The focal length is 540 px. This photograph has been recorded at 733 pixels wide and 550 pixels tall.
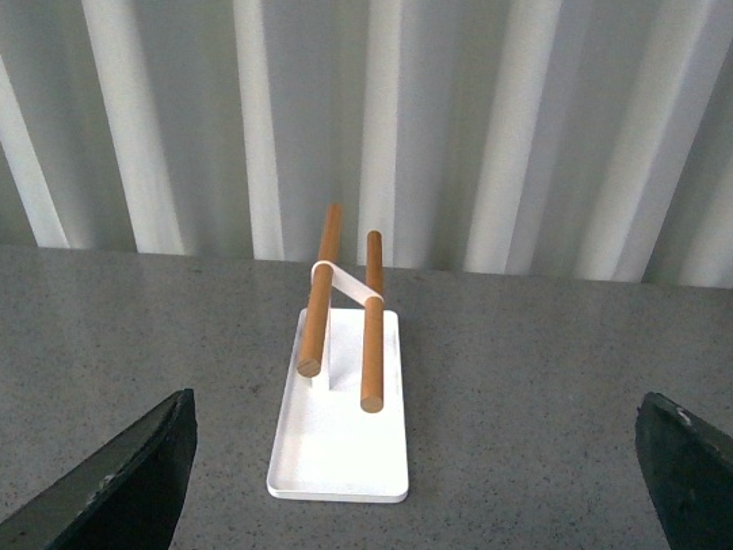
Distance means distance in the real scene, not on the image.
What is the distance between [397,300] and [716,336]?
0.367m

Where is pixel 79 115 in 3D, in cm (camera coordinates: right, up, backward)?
(-35.1, 19.4, -66.2)

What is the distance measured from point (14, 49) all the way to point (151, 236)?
0.250 m

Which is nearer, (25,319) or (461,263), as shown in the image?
(25,319)

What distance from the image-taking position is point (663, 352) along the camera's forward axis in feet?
1.910

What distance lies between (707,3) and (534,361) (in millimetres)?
392

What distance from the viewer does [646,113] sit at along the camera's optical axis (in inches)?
24.35

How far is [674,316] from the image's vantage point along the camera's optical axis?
0.648m

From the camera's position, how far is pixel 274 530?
0.369 metres

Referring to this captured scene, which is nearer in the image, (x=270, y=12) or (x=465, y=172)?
(x=270, y=12)

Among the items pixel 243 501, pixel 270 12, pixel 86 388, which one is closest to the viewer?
pixel 243 501

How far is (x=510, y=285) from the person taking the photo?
694 mm

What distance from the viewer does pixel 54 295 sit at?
0.623 metres

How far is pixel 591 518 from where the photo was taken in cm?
39.1

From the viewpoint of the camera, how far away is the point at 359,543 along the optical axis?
0.363 meters

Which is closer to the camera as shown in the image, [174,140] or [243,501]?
[243,501]

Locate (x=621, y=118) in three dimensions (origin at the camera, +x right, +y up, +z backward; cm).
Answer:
(29.8, 18.3, -64.1)

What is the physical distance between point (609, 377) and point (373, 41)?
426mm

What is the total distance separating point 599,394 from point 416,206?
0.998 ft

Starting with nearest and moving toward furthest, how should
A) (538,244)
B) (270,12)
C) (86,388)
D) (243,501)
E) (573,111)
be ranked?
(243,501) < (86,388) < (270,12) < (573,111) < (538,244)

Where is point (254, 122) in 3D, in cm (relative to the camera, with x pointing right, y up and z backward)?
(-12.9, 17.4, -62.7)

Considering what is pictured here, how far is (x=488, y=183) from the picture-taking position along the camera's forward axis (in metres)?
0.663

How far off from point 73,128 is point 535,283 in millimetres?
611
